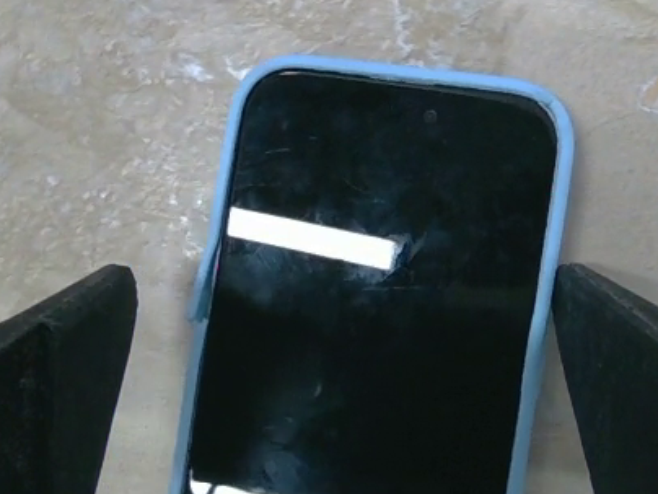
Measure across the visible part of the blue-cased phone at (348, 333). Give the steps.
Physical size ≈ 8.0 cm
Endpoints: (190, 313), (542, 359)
Apparent size = √((542 − 190)² + (359 − 313)²) = 355 px
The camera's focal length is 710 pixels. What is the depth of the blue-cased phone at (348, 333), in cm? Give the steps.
Depth = focal length × physical size ÷ apparent size = 710 × 8.0 ÷ 355 = 16.0 cm
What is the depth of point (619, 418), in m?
0.113
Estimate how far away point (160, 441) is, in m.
0.171
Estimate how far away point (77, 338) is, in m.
0.118
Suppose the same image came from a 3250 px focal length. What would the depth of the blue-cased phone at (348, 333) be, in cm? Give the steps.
Depth = focal length × physical size ÷ apparent size = 3250 × 8.0 ÷ 355 = 73.2 cm
